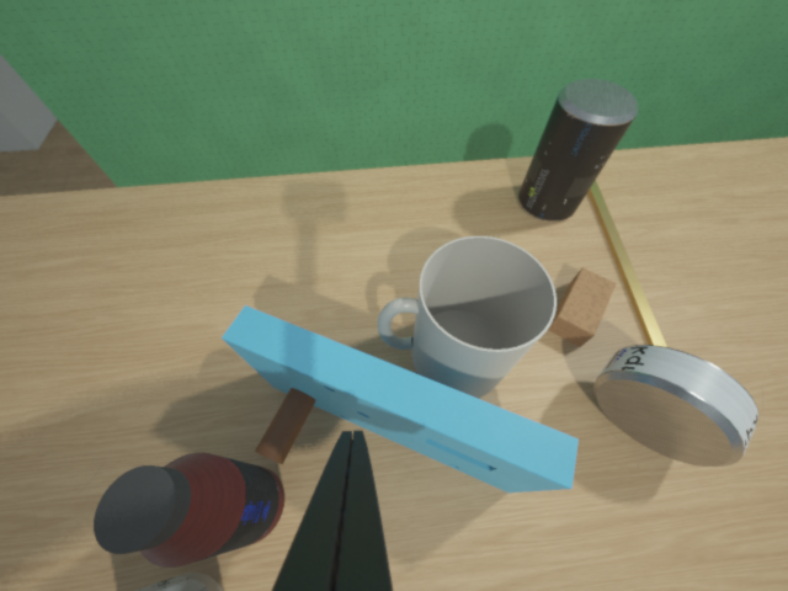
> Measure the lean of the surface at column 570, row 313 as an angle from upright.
89 degrees.
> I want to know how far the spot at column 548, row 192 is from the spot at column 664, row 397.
21.6 centimetres.
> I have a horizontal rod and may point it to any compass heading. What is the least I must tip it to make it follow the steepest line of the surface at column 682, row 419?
90 degrees.
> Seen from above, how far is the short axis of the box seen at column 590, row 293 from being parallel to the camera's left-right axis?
34 degrees.
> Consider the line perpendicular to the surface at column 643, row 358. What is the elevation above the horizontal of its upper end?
38 degrees.
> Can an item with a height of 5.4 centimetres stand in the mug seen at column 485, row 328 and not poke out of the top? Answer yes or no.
Yes.
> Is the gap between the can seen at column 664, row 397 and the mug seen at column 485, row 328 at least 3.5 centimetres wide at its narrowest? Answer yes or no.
Yes.
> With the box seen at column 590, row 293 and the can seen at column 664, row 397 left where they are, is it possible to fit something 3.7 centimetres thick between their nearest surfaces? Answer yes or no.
No.
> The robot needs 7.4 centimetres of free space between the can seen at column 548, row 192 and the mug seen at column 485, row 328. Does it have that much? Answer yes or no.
Yes.
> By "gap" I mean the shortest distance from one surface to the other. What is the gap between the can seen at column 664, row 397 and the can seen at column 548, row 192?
16.6 centimetres.
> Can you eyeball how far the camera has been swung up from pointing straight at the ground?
31 degrees.
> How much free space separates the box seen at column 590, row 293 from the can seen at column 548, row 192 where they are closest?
7.7 centimetres.
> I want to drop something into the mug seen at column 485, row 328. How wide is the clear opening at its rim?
8.0 centimetres.
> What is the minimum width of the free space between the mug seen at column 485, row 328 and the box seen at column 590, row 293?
4.4 centimetres.
